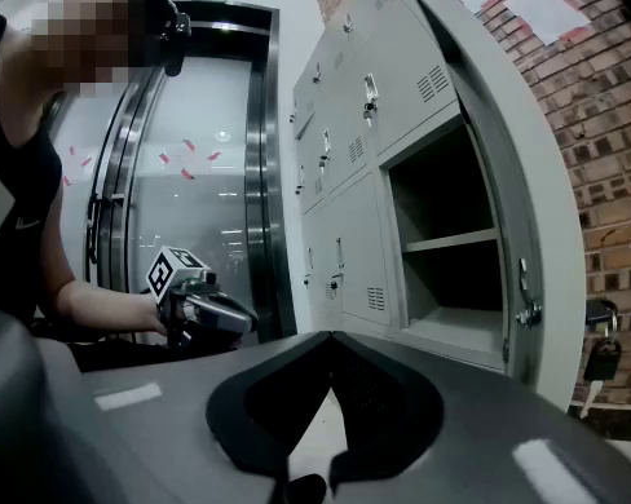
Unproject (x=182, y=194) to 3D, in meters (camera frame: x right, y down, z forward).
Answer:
(-0.763, -0.320, 0.996)

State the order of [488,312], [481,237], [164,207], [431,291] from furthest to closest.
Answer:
1. [164,207]
2. [431,291]
3. [488,312]
4. [481,237]

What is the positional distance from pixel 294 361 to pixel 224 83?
5.893ft

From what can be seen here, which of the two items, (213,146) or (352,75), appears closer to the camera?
(352,75)

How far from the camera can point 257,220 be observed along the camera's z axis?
1094 millimetres

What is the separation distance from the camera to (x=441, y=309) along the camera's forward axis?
486 mm

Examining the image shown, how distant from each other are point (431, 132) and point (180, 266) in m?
0.513

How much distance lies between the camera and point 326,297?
0.807m

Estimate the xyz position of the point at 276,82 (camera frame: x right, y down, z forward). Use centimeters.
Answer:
(-28.7, -111.2, 103.4)

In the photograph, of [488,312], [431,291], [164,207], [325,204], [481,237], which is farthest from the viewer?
[164,207]

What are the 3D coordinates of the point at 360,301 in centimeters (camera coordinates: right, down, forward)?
(13.9, 15.8, 59.6)

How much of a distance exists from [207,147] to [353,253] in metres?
1.120

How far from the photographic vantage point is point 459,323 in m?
0.373

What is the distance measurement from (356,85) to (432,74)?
0.312m

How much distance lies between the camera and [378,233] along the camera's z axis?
497 millimetres

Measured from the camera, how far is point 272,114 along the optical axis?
3.315 feet

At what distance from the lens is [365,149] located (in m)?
0.512

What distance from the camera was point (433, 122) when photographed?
30.3cm

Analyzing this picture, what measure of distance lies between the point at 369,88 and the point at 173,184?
111.1 centimetres

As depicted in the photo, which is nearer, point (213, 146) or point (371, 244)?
point (371, 244)

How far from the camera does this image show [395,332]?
0.458m

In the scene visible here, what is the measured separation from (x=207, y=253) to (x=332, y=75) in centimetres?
105.4

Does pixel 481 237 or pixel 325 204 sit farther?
pixel 325 204
